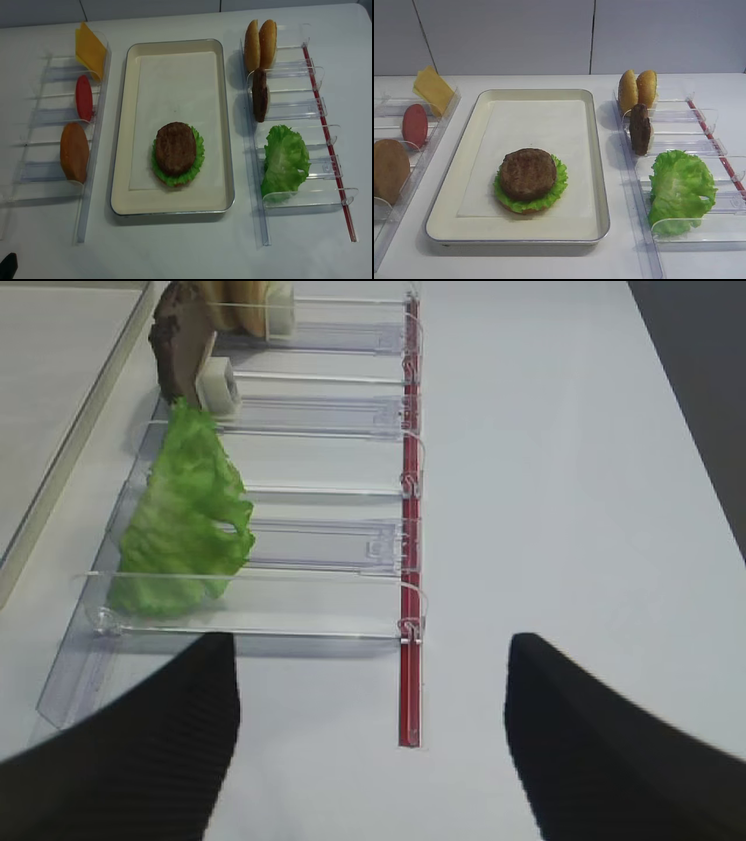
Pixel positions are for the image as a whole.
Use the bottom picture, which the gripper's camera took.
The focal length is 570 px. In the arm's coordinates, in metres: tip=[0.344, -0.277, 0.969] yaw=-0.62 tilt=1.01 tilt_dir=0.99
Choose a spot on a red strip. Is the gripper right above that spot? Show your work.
Red strip: at (408, 514)
Spot straight below the gripper: (392, 817)
Offset right in the image ~ 0.014 m
Offset up in the image ~ 0.178 m
Image right, in the arm's axes = (cos(yaw), sin(yaw)) = (cos(-0.62), sin(-0.62)) = (0.814, -0.581)
Image up, in the arm's axes = (-sin(yaw), cos(yaw)) = (0.581, 0.814)
Move = offset right * image right + offset up * image up = 0.014 * (0.814, -0.581) + 0.178 * (0.581, 0.814) = (0.115, 0.137) m
New position = tip + move = (0.344, -0.277) + (0.115, 0.137) = (0.459, -0.140) m
Length of the move = sqrt(0.115**2 + 0.137**2) = 0.179 m
Lined up (within 0.02 m)? 0.179 >= 0.02, so no
